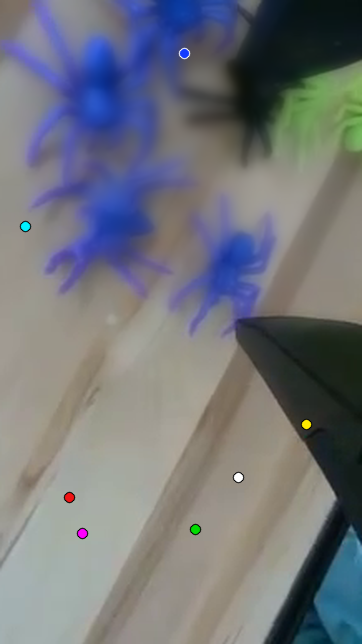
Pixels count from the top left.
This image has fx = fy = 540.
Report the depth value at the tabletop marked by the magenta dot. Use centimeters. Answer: Around 13.7 centimetres.
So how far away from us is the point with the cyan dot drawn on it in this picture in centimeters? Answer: Around 9.5 centimetres.
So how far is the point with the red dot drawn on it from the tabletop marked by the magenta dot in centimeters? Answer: Around 1.3 centimetres.
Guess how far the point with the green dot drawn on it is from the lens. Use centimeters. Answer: Around 16.5 centimetres.
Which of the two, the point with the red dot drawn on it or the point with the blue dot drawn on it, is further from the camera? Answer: The point with the red dot drawn on it.
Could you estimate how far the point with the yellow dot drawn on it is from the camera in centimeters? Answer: Around 7.6 centimetres.
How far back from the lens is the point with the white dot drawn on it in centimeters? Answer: Around 16.9 centimetres.
